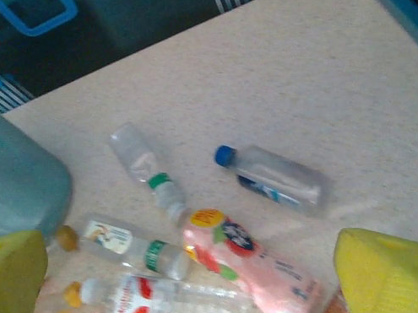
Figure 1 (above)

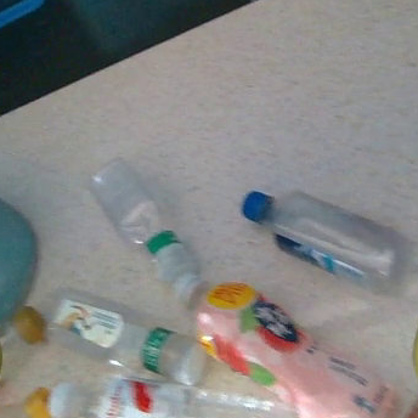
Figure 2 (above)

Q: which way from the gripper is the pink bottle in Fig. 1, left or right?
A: right
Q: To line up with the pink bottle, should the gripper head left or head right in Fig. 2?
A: right
